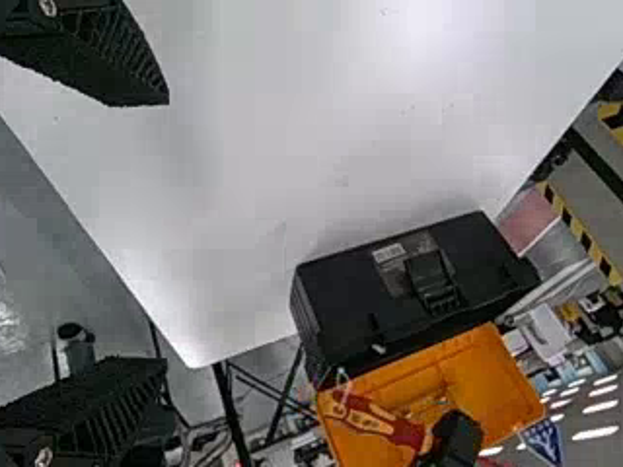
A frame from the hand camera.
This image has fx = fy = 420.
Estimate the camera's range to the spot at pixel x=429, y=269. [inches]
approximately 23.2 inches

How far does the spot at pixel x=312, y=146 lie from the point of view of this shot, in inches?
approximately 15.5 inches

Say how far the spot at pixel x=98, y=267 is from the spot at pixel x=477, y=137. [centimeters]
approximately 163.6 centimeters

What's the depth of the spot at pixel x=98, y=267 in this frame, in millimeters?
approximately 1719 millimeters

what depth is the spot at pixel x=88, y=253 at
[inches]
approximately 64.1 inches

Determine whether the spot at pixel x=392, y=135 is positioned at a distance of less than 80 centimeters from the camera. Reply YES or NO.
YES

